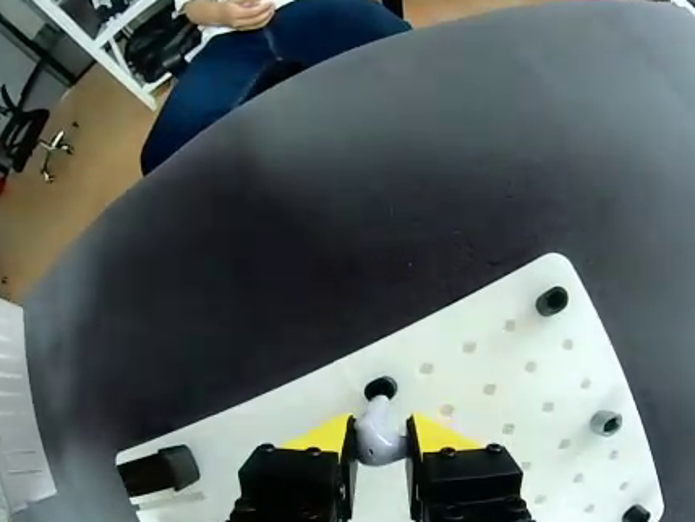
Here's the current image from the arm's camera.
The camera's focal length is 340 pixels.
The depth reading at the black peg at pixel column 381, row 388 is 5.1in.
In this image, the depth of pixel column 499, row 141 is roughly 6.3in.
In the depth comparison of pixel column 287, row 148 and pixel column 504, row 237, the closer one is pixel column 504, row 237.
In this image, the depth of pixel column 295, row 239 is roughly 6.9in.
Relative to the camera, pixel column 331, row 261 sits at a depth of 6.6in.
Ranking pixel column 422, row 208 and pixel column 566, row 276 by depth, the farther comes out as pixel column 422, row 208.
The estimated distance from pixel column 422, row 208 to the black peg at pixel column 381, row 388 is 3.4in.
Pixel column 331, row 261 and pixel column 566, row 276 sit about 4.3in from each other.
